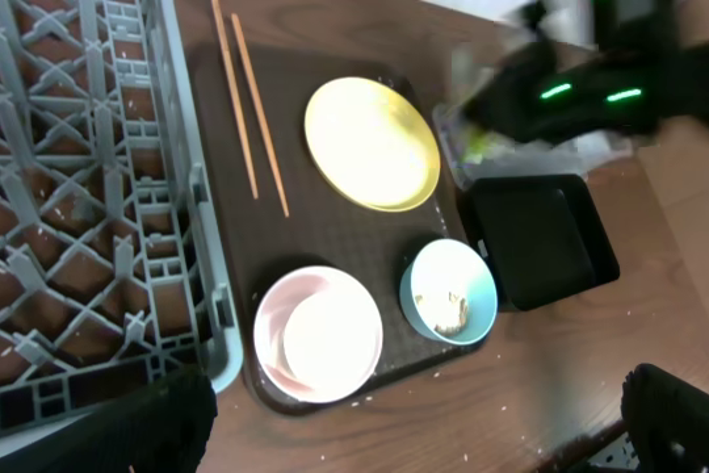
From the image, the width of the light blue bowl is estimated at 11.7 centimetres.
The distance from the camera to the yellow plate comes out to 54.1 centimetres.
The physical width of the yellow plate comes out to 18.5 centimetres.
